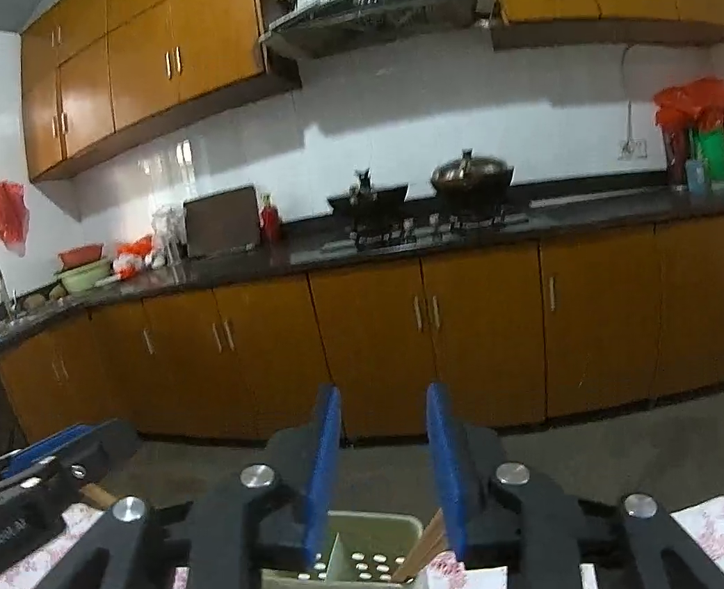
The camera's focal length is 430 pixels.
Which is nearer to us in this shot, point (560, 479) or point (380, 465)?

point (560, 479)

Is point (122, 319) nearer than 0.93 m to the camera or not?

No

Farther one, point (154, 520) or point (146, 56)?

point (146, 56)

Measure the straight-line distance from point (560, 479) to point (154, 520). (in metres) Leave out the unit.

1.42

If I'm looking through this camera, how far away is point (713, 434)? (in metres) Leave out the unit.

1.08

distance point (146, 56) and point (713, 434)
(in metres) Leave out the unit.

2.74

